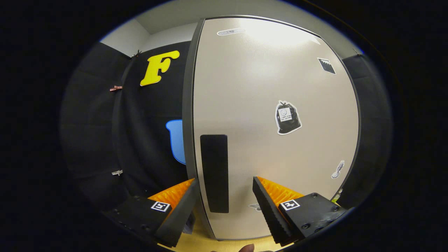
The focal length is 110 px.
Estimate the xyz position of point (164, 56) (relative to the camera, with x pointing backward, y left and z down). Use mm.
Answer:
(-555, 443, -607)

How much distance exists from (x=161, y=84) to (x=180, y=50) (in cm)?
32.5

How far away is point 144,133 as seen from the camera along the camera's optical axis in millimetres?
593

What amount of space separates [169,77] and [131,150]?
61.7 centimetres

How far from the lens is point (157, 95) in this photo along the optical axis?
59.1 centimetres

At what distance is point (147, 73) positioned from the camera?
56.3cm

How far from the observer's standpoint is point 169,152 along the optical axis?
2.036 feet

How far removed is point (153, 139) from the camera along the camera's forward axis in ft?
1.992

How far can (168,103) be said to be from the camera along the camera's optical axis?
603 millimetres

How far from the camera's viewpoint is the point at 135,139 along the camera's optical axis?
57.9 centimetres

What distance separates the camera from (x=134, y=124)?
0.574 meters

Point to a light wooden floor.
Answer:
(196, 241)

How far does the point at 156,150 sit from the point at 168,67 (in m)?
0.624

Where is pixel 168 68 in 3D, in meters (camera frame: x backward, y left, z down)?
(-0.574, 0.381, -0.462)

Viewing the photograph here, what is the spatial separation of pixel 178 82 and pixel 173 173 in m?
0.645
